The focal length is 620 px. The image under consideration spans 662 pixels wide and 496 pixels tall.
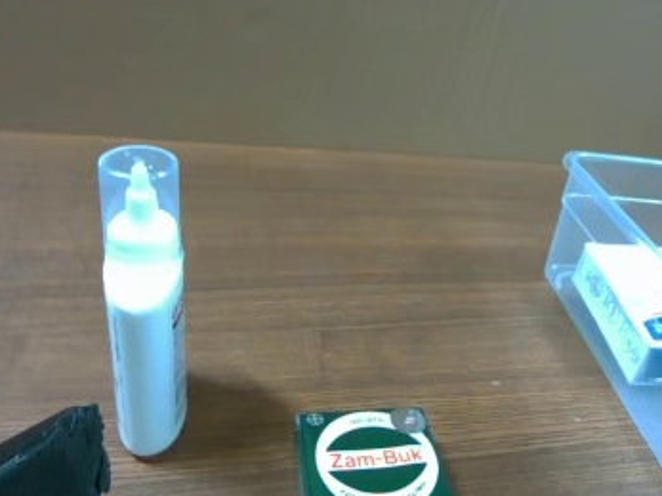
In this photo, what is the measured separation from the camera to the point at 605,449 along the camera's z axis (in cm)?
33.0

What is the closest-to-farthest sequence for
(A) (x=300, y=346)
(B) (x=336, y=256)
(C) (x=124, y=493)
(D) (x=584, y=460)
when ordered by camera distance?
1. (C) (x=124, y=493)
2. (D) (x=584, y=460)
3. (A) (x=300, y=346)
4. (B) (x=336, y=256)

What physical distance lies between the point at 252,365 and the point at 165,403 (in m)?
0.080

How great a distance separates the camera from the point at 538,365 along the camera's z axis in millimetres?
385

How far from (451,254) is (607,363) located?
0.488 feet

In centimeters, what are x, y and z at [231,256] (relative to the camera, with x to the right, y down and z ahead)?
(-6.8, 0.6, 45.1)

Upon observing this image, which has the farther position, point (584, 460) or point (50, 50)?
point (50, 50)

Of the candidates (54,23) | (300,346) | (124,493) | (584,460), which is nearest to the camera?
(124,493)

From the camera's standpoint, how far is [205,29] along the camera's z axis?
546 millimetres

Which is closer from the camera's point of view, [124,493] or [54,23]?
[124,493]

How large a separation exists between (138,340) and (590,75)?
0.541 metres

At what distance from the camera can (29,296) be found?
0.393m

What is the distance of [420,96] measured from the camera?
60.6 cm

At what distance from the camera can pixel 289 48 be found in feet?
1.850

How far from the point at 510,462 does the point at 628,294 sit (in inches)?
4.80

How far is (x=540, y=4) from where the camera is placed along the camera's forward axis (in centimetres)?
56.5

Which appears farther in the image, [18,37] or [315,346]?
[18,37]

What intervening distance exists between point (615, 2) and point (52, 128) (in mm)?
544

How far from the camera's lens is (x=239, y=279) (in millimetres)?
430

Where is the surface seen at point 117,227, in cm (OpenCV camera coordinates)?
(-8.0, -0.8, 24.7)

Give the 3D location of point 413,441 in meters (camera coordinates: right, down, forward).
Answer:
(0.039, 0.091, 0.292)

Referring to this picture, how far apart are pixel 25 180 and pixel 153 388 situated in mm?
303

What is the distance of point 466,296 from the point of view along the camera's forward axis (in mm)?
439
